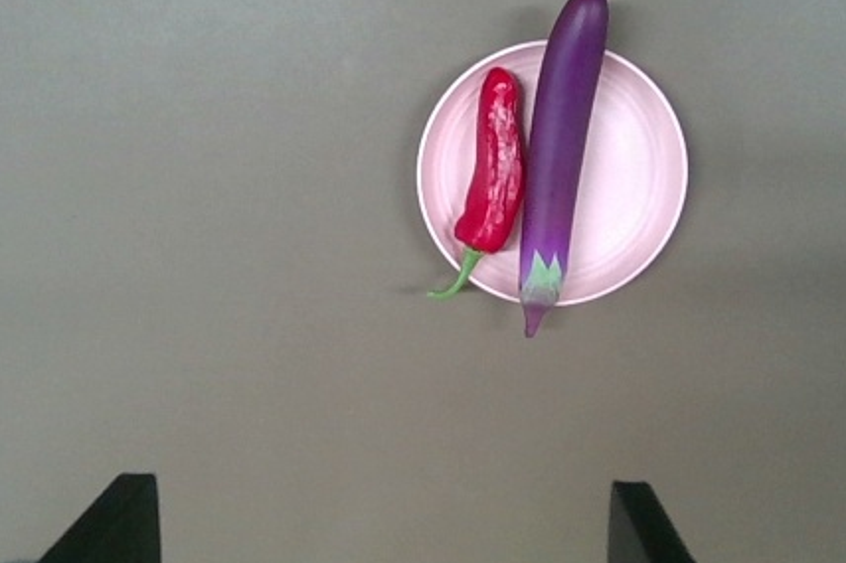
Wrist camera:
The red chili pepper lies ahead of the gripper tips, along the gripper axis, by 399 mm.
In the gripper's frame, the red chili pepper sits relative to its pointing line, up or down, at 59 mm up.
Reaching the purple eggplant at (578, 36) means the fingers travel 105 mm right, 164 mm up and 352 mm forward.
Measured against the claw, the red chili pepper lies right.
